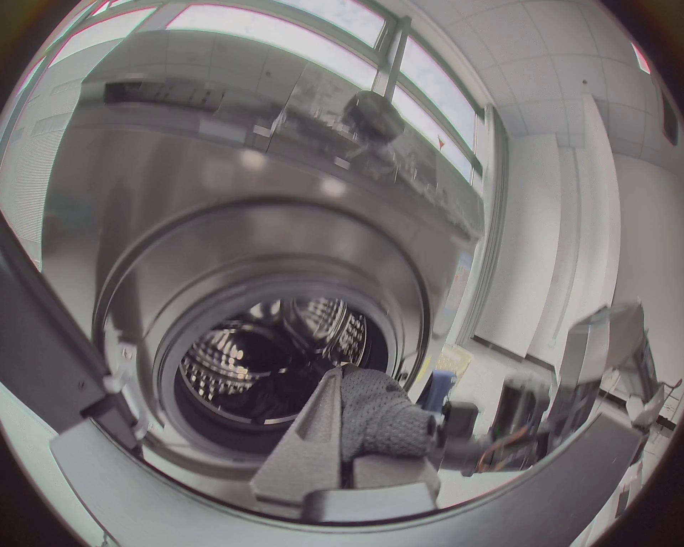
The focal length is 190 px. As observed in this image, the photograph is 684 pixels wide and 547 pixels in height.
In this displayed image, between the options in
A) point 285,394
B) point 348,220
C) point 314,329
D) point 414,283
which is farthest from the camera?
point 314,329

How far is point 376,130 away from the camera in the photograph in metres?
0.147

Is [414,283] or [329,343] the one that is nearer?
[414,283]

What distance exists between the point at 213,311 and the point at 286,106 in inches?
6.83

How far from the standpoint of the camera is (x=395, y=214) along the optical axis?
19.3 cm

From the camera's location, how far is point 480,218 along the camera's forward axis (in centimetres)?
29.0

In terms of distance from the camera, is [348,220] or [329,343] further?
[329,343]

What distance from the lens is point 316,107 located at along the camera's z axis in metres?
0.121

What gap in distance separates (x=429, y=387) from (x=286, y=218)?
2.077 feet

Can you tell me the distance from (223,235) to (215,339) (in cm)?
41.2

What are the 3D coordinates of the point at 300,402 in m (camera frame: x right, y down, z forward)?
(-0.088, 0.278, 0.341)

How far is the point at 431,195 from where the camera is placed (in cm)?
20.4

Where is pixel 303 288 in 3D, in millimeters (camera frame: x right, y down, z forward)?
(-35, 14, 167)

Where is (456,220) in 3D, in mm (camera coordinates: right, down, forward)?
(172, -79, 244)

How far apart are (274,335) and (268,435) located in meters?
0.254

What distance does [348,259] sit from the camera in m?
0.190

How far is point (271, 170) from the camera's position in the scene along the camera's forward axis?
0.414ft

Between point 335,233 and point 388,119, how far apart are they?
12.9 centimetres

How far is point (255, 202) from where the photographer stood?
132 millimetres

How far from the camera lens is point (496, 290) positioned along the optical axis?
6.033 feet

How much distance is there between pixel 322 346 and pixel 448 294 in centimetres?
41.5

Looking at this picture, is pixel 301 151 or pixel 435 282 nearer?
pixel 301 151

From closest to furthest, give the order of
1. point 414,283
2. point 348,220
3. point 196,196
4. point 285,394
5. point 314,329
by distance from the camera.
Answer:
point 196,196 → point 348,220 → point 414,283 → point 285,394 → point 314,329
